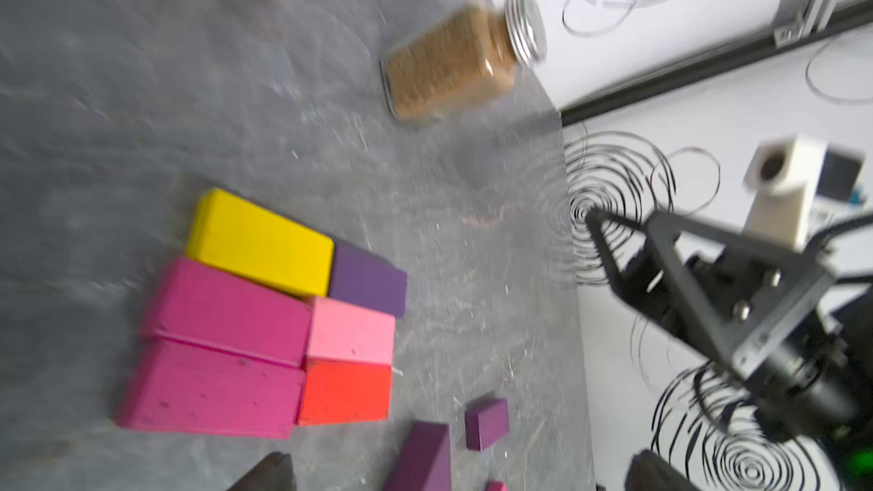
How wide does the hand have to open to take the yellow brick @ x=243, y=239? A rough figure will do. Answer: Something like 31 millimetres.
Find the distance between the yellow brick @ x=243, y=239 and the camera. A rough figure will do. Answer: The yellow brick @ x=243, y=239 sits about 155 millimetres away.
